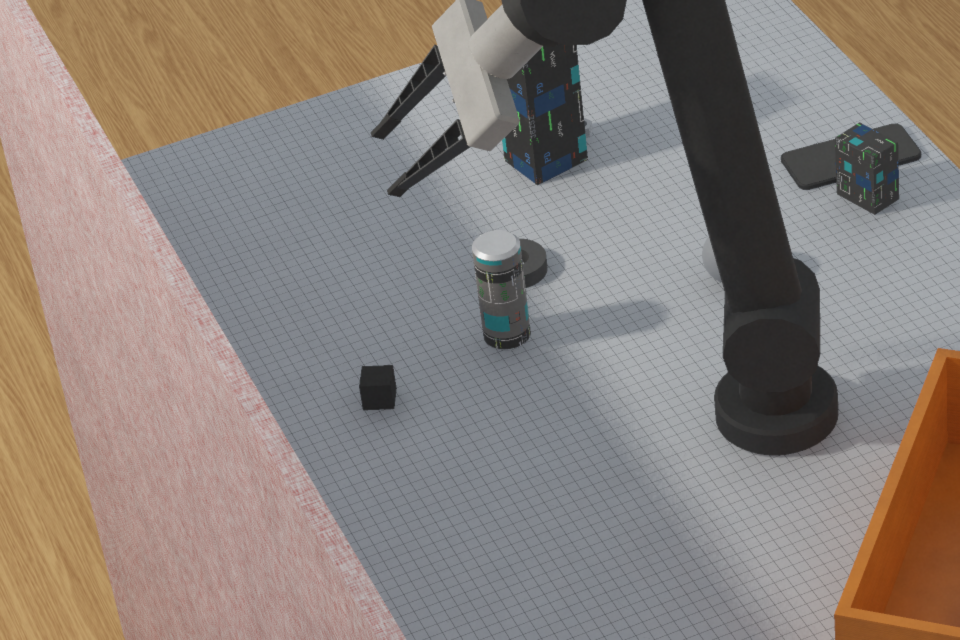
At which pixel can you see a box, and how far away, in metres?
(867, 168), 3.447 metres

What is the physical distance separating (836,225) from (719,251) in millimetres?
449

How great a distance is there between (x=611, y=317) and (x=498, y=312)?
0.468 feet

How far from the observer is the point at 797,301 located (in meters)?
3.10

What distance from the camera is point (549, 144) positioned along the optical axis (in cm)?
357.1

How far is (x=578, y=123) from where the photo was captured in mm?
3582

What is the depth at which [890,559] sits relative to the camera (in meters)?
2.97

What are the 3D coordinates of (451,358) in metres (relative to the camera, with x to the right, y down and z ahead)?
(-0.032, 0.043, 3.357)

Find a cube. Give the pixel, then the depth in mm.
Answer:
[377, 387], 3281 mm

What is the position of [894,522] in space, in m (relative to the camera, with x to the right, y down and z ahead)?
(0.405, 0.198, 2.959)

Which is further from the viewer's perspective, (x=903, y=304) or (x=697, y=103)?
(x=903, y=304)

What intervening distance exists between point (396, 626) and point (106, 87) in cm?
295.5

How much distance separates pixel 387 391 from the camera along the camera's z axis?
328.4cm

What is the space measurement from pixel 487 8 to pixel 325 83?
33.9 cm

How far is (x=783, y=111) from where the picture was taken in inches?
144.07

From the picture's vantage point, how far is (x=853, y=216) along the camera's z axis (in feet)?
11.43

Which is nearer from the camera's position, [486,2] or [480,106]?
[480,106]

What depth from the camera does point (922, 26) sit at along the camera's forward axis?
16.862 feet

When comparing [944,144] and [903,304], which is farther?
[944,144]
